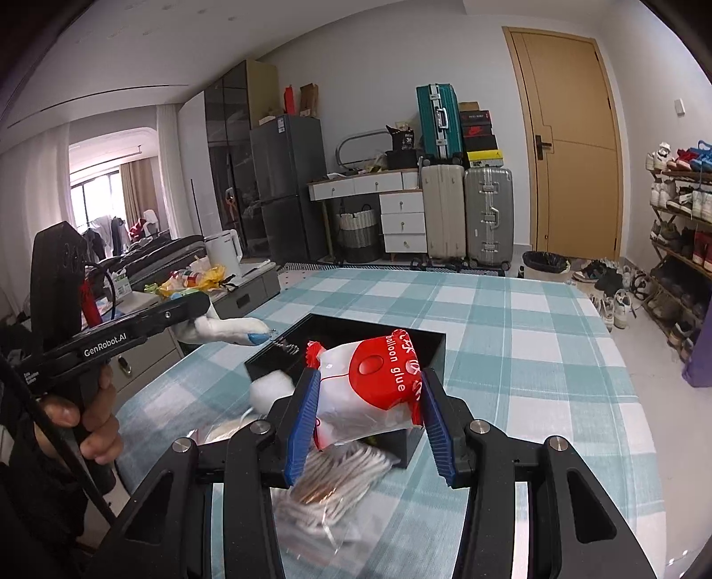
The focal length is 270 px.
camera to the spot at <468, 234> distance pls
Give it in cm. Digits only.
Answer: 182
How far into the scene is the spot at <277, 144>, counting from the camera? Give it in cm. Digits only.
Answer: 202
the depth at the spot at <586, 262>? Give it in cm. Digits only.
Answer: 178
Give me the range from the camera to the spot at <204, 200>. Give it in cm. Digits only.
Answer: 271
From the camera, how far is the spot at <360, 369>? Give it in cm. Digits only.
Answer: 12
The spot at <233, 313> vs the spot at <486, 87>: is the first one farther from the camera? True or false?
Answer: false
Between the spot at <233, 313> and the spot at <486, 87>, how far is it? Give it in cm. Digits only.
Answer: 244
